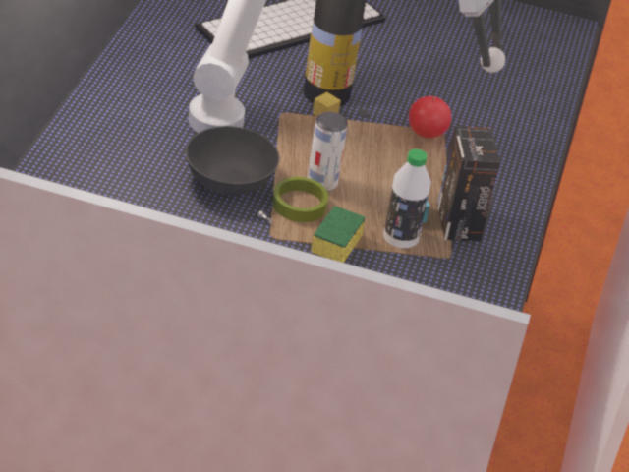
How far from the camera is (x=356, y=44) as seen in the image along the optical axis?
2.784 metres

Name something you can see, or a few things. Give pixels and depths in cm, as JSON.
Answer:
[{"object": "can", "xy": [327, 148], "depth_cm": 259.3}]

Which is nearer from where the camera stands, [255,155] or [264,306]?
[264,306]

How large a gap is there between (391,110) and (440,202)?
0.295 meters

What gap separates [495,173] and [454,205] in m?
0.088

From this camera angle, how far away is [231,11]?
259.3cm

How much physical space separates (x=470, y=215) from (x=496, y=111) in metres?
0.401

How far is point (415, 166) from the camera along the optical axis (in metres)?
2.479

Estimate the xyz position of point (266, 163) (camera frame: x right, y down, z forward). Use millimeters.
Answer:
(-81, -122, 2655)

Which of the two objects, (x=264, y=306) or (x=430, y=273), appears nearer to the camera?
(x=264, y=306)

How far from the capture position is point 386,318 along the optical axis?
2.188 metres

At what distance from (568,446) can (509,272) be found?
32.13 inches

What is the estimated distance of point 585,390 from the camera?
3203 mm

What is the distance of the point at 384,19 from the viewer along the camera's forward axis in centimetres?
308.8

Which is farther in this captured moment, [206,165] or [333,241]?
[206,165]

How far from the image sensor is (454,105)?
2902 mm

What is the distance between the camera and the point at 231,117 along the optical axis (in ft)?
8.956

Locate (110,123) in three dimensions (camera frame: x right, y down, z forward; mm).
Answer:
(-355, -196, 2733)
